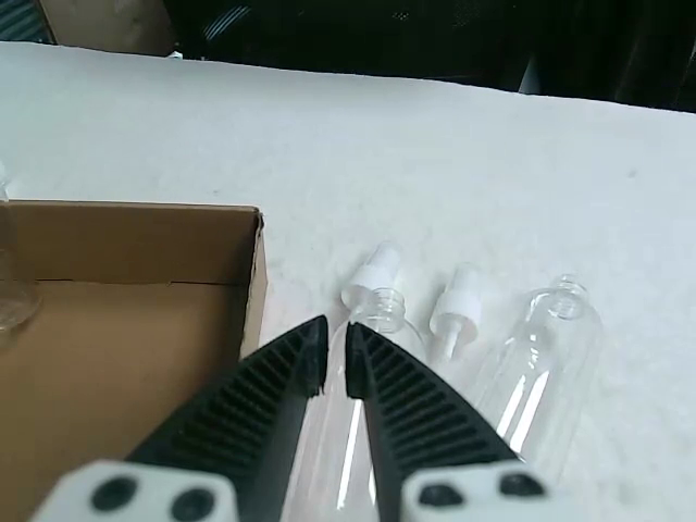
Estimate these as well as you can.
Looking through the camera, pixel (427, 64) is about sixty-six centimetres away.
In this image, the depth of pixel (70, 39) is roughly one hundred thirty-six centimetres.
Between pixel (141, 223) and pixel (239, 399), the nearer to the camera turns out to be pixel (239, 399).
Seen from the camera, pixel (402, 331) lies at a depth of twenty-seven centimetres.
The camera sees pixel (591, 504) at a depth of twenty-one centimetres.
The depth of pixel (426, 39) is sixty-four centimetres.
